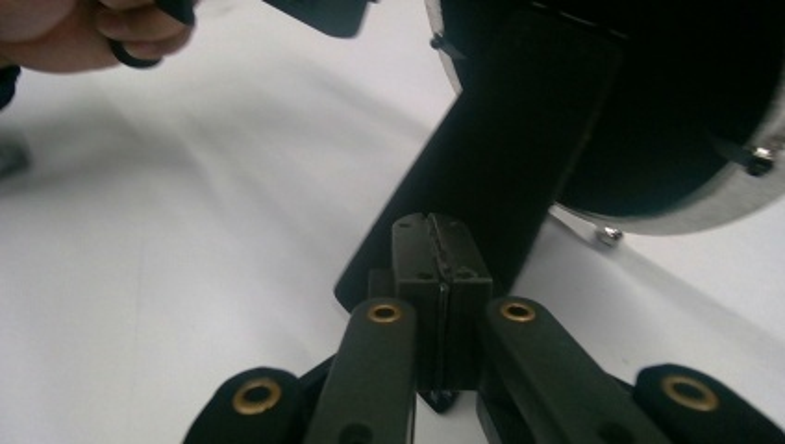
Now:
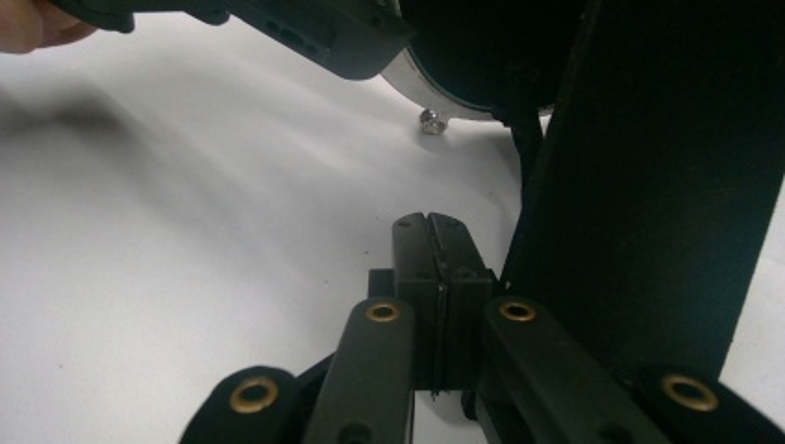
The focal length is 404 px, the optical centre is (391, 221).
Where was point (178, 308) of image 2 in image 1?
[268, 300]
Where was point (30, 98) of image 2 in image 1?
[176, 147]
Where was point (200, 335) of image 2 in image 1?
[282, 320]
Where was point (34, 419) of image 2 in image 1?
[177, 359]
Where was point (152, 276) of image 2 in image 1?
[252, 277]
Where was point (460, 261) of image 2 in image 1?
on the gripper
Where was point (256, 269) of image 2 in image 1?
[322, 280]
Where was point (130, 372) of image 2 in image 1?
[235, 339]
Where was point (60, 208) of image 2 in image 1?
[193, 225]
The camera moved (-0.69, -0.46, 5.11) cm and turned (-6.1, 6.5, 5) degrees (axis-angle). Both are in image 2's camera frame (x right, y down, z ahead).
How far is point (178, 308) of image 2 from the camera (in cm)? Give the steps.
Same point in image 1: (268, 300)
Lens distortion: small
With the camera's turn undone = (268, 300) rotated by (6.1, -6.5, -5) degrees = (224, 271)
Disparity in x = 224 − 178 = 46 px
Pixels from centre = 224 − 391 = -167 px
Depth = (focal length × move right − pixels from centre × move ahead) ÷ disparity = (404 × (-0.69) − (-167) × 5.11) ÷ 46 = (-278.76 − (-853.37)) ÷ 46 = 574.61 ÷ 46 = 12.5 cm
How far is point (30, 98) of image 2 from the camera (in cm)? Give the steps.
Same point in image 1: (176, 147)
Lens distortion: small
With the camera's turn undone = (176, 147) rotated by (6.1, -6.5, -5) degrees = (98, 118)
Disparity in x = 98 − 30 = 68 px
Pixels from centre = 98 − 391 = -293 px
Depth = (focal length × move right − pixels from centre × move ahead) ÷ disparity = (404 × (-0.69) − (-293) × 5.11) ÷ 68 = (-278.76 − (-1497.23)) ÷ 68 = 1218.47 ÷ 68 = 17.9 cm
